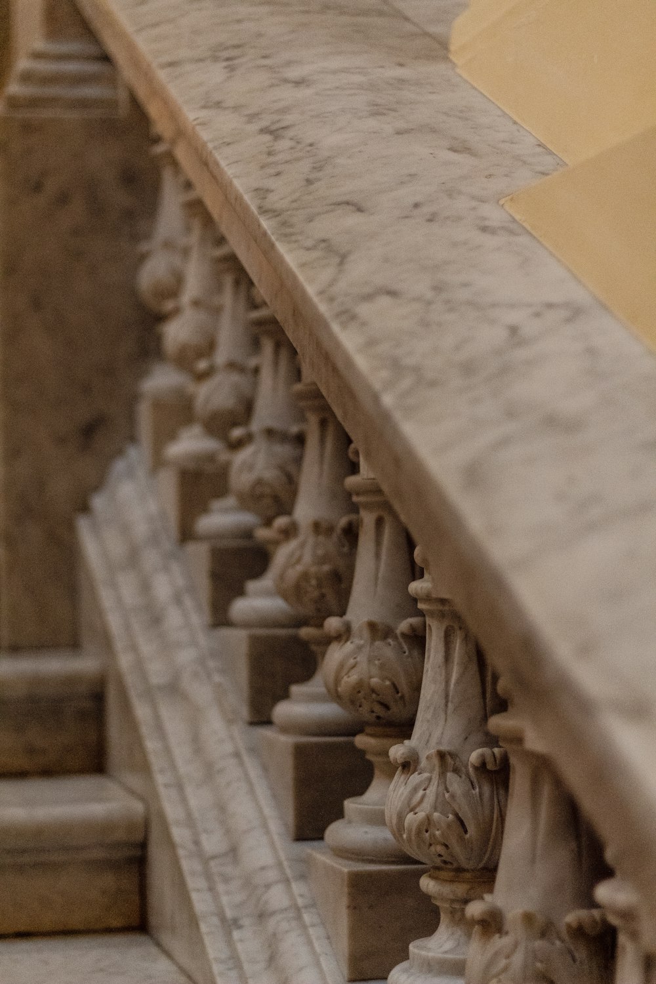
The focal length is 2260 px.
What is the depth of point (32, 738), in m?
3.746
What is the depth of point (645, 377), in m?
2.163
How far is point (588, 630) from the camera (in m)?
1.929
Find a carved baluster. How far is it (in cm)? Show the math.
Pixel: (318, 599)
Edges: (310, 836), (318, 391)
Size in the image = sqrt((318 - 310)**2 + (836 - 391)**2) = 445 px
Real size ~ 60.5 cm
Distance from the camera = focal length * real size / size in the image = 2260 * 60.5 / 445 = 307.3 cm
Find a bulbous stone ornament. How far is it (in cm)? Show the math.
Pixel: (376, 664)
Edges: (361, 458), (370, 859)
Size in the image = sqrt((370 - 361)**2 + (859 - 458)**2) = 401 px
Real size ~ 50.2 cm
Distance from the camera = focal length * real size / size in the image = 2260 * 50.2 / 401 = 282.9 cm
